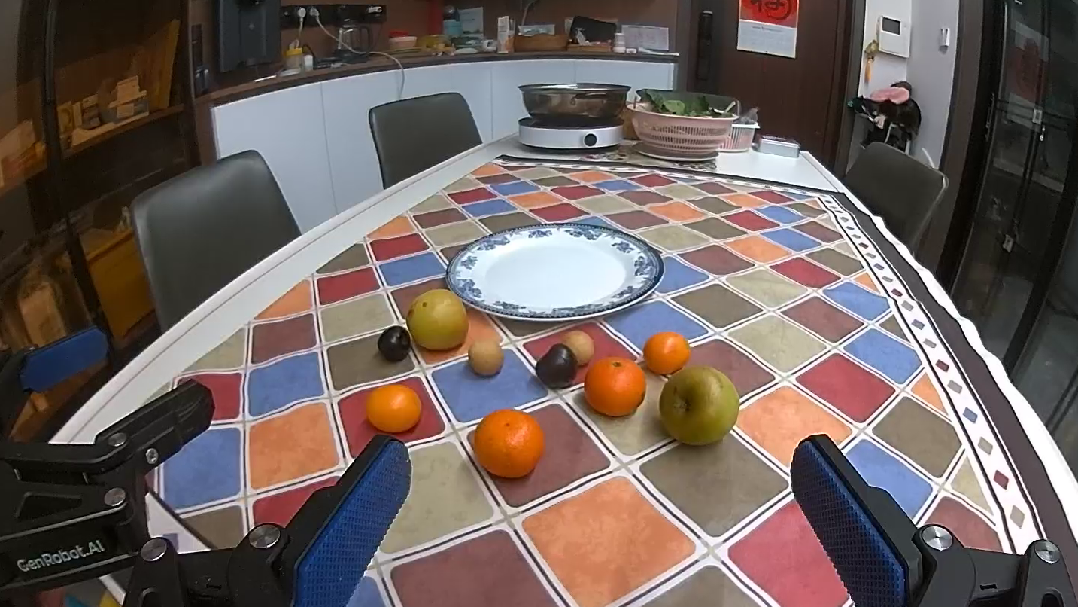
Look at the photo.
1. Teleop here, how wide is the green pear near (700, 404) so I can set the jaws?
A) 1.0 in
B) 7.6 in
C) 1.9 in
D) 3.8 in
C)
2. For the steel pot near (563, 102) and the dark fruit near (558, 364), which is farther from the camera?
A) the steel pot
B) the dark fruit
A)
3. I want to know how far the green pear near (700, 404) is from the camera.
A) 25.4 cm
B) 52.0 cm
A)
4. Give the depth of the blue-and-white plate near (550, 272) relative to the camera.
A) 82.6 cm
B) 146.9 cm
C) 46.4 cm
C)
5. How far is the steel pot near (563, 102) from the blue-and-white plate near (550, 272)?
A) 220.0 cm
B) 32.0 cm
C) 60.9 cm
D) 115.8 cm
C)
